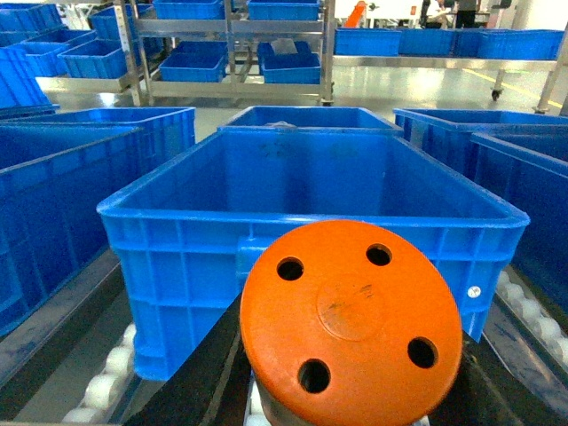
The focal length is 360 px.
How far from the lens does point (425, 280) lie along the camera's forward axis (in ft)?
0.23

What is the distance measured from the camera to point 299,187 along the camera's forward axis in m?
0.67

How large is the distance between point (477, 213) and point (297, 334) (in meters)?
0.30

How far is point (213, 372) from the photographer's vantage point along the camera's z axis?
2.52 inches

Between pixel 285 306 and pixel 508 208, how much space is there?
10.69 inches

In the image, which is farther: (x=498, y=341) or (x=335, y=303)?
(x=498, y=341)

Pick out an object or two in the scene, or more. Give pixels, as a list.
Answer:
- crate (311, 214)

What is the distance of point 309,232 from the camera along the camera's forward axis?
0.08 metres

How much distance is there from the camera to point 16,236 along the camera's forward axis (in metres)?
0.38

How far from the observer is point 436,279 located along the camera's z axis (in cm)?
7.1

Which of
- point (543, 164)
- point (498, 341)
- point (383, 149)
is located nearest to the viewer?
point (498, 341)

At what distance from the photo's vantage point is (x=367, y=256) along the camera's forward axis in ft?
0.24

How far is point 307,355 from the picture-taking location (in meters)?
0.06

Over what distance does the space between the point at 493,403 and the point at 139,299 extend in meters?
0.27

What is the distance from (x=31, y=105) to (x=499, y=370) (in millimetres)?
1271

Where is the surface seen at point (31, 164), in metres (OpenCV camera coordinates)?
(-0.288, -0.062, 0.391)

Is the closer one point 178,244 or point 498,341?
point 178,244

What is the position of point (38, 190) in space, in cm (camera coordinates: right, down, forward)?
(-28.9, -3.5, 40.3)
